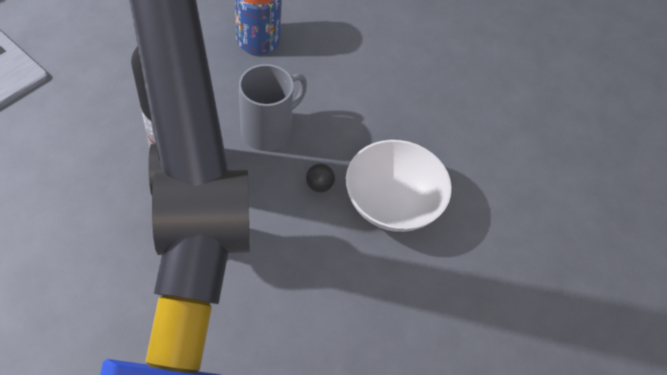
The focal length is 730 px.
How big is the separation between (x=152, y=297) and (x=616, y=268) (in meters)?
0.65

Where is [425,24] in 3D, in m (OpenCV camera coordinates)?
(0.163, -0.289, 1.284)

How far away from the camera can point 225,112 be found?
3.739 ft

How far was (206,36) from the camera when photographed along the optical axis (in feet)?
4.02

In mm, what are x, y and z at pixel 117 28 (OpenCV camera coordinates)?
(-362, -267, 1218)

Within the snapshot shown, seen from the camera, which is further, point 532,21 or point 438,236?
point 532,21

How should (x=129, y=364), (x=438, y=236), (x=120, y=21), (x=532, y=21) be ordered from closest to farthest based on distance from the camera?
(x=129, y=364) < (x=438, y=236) < (x=120, y=21) < (x=532, y=21)

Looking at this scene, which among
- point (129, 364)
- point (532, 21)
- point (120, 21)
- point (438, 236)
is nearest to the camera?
point (129, 364)

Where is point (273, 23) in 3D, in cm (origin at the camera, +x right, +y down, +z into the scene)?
(-9.6, -26.2, 116.0)

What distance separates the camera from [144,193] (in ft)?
3.44

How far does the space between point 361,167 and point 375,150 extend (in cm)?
3.3

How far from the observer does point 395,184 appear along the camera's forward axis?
42.78 inches

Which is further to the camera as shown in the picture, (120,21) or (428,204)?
(120,21)

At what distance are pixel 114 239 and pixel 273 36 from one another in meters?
0.42

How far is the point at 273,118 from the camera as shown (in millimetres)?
1042

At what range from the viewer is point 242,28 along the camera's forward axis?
1.17 m

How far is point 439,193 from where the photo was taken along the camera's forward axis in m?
1.05

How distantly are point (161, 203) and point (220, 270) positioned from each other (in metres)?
0.07

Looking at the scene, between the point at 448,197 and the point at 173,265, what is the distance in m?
0.55

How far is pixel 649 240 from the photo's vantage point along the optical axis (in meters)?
1.07

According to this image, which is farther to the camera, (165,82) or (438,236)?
(438,236)

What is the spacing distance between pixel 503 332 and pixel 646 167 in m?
0.39

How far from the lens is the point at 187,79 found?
0.56 meters
